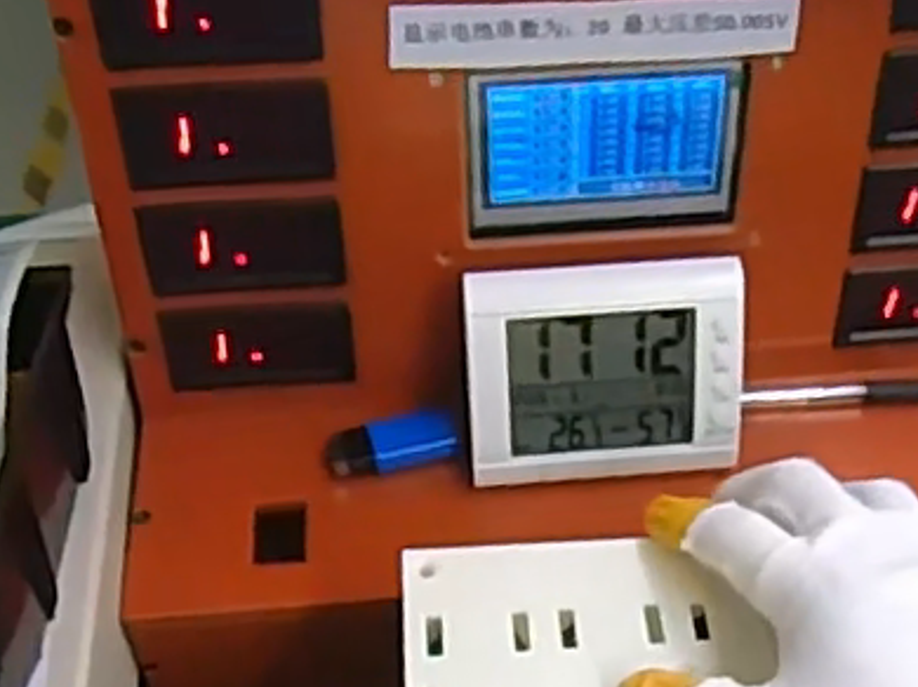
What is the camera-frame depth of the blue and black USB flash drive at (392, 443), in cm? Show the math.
Edge pixels: (324, 460), (460, 430)
Real size parallel to the image plane ≈ 5.9 cm
Size in pixels = √((460 − 324)² + (460 − 430)²) = 139 px
Focal length ≈ 1320 px
Depth = focal length × real size ÷ size in pixels = 1320 × 5.9 ÷ 139 = 56.0 cm
